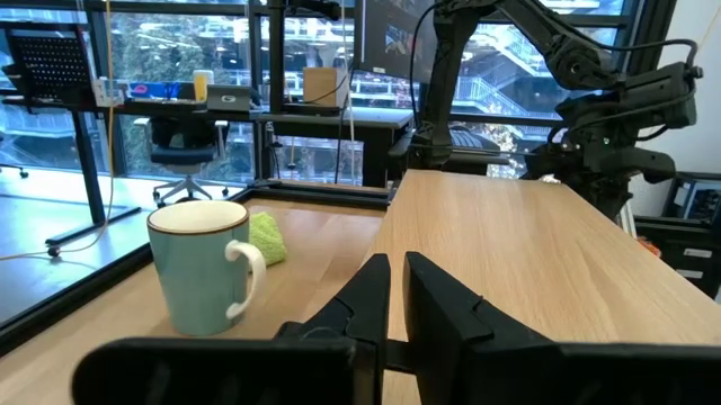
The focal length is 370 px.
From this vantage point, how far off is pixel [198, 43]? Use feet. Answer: 10.8 feet
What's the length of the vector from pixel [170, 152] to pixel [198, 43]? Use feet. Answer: 3.8 feet
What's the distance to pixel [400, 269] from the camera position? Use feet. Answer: 0.7 feet
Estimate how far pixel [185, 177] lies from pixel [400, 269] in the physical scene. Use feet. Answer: 11.9 feet
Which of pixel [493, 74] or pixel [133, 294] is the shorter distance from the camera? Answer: Pixel [133, 294]
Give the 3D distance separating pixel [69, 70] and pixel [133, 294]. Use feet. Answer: 6.7 feet
